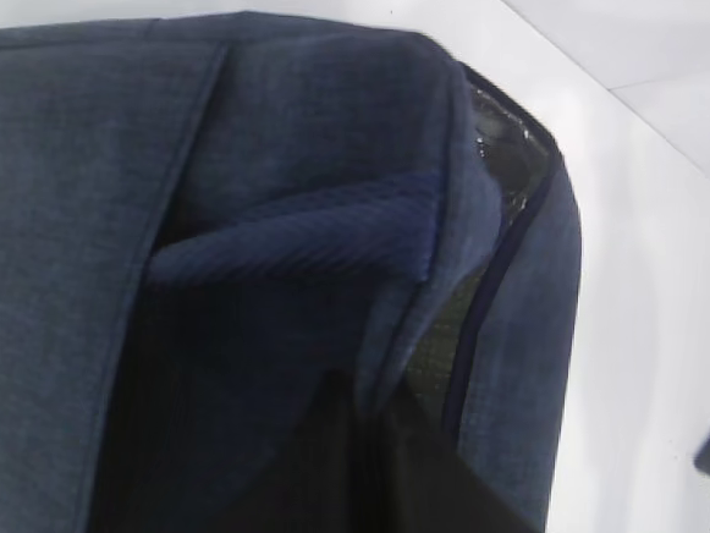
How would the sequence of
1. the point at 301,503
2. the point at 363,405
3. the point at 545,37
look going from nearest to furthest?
the point at 301,503
the point at 363,405
the point at 545,37

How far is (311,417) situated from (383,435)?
0.012 meters

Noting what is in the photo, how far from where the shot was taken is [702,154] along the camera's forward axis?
2.047 feet

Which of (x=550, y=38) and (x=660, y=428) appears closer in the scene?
(x=550, y=38)

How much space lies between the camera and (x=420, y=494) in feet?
0.251

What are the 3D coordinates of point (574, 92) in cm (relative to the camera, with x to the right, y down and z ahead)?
(18.4, -14.6, 50.4)

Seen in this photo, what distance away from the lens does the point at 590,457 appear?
53.5 cm

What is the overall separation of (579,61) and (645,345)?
0.281 metres

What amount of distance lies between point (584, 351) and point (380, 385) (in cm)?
46.2

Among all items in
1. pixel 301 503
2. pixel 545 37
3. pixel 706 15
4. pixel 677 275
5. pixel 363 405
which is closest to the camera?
pixel 301 503

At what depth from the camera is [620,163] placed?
55.2cm

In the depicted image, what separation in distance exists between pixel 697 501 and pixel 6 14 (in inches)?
30.36

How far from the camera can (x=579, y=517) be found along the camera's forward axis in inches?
20.76

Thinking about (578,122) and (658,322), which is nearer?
(578,122)

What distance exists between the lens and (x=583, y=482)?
1.736 feet

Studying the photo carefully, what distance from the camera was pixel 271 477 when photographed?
0.081 meters

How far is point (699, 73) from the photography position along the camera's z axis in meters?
0.484

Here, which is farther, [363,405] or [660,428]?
[660,428]

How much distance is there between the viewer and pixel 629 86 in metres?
0.522

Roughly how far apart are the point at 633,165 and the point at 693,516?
403mm

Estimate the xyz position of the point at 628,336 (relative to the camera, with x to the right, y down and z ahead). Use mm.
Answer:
(257, 66, 571)

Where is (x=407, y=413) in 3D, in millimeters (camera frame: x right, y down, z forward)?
(9, 24, 98)

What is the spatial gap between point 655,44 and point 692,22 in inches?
1.40
